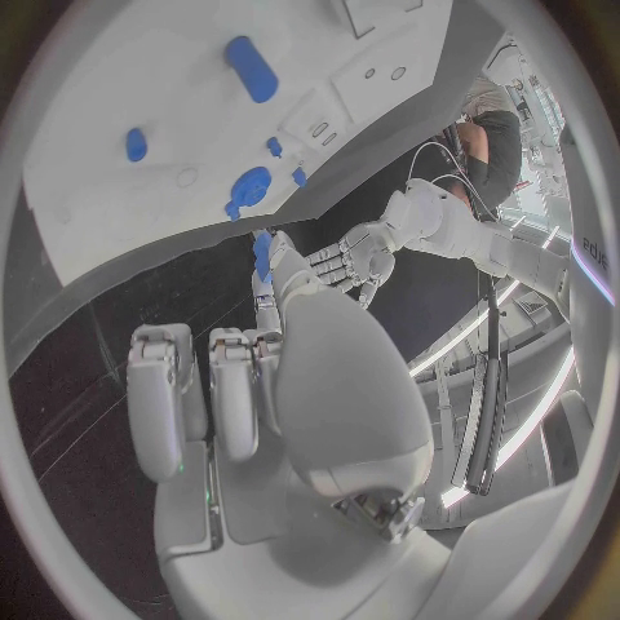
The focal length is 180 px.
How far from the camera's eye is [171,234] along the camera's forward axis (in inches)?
7.39

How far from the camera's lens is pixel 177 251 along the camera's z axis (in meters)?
0.24

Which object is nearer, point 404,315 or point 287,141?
point 287,141

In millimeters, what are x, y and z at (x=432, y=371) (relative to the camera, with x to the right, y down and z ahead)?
(2458, 941, 2760)

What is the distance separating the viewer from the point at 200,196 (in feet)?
0.57

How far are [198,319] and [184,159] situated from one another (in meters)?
0.68

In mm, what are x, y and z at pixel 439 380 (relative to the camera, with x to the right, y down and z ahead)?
(2230, 924, 2281)

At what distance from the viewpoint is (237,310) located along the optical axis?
2.648 feet

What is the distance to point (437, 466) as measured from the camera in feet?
5.63

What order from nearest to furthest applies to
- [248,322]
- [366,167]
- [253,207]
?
[253,207] < [366,167] < [248,322]

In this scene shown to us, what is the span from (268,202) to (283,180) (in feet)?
0.19

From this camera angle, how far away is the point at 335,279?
338 millimetres

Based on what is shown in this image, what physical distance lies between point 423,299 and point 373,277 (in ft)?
3.32

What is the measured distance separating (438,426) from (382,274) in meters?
3.12

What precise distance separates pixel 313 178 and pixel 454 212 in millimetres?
297

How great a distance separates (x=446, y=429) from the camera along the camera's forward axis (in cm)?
170.5

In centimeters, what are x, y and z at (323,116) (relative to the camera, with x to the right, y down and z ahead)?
(2.3, -18.9, 16.2)

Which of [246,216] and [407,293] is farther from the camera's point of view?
[407,293]

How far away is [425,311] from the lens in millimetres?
1035

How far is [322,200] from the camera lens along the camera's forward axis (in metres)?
0.56

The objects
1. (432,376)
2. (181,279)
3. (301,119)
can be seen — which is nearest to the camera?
(301,119)
